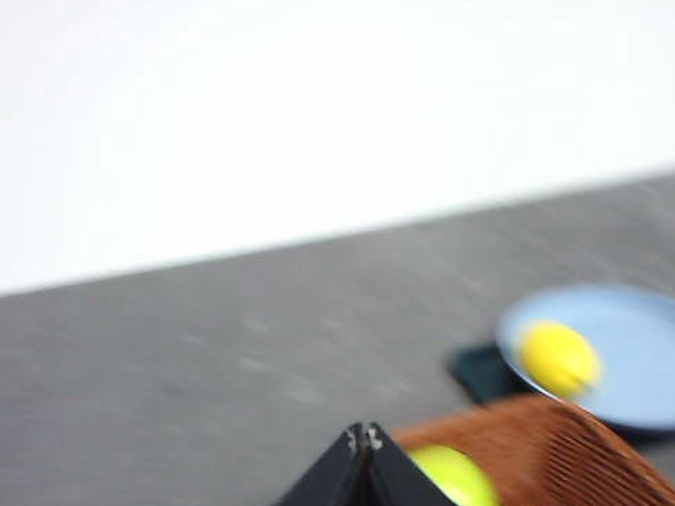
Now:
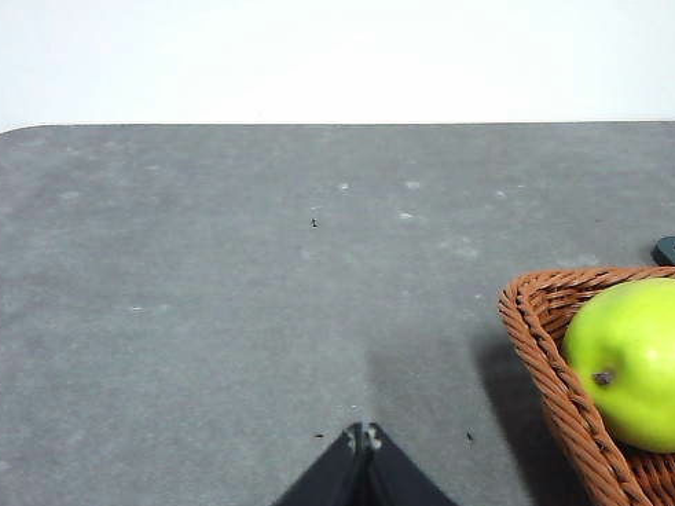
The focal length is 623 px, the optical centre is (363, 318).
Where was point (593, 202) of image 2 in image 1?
[404, 319]
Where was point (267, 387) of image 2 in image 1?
out of view
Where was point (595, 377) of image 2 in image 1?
out of view
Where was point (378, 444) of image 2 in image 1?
on the gripper
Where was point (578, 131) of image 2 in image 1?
[391, 237]
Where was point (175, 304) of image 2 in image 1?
out of view
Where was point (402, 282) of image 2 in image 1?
[252, 441]
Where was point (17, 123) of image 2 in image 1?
out of view
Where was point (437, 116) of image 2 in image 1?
[270, 241]
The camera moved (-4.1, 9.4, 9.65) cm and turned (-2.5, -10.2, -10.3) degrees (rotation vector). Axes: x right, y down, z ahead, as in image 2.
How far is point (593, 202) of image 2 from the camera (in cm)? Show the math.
Match in image 1: (404, 319)
Lens distortion: small
Corrected for the turn = (404, 319) rotated by (2.5, 10.2, 10.3) degrees = (519, 309)
Disparity in y = 309 - 202 = 107 px
Pixels from centre = 309 - 318 = -9 px
Depth = (focal length · move down - pixels from centre · move ahead) / disparity = (623 · 9.4 - (-9) · 9.65) / 107 = (5856.2 - (-86.85)) / 107 = 5943.05 / 107 = 55.5 cm
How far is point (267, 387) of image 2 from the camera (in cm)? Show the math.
Match in image 1: out of view, so can't triangulate
Depth ≈ 33.5 cm
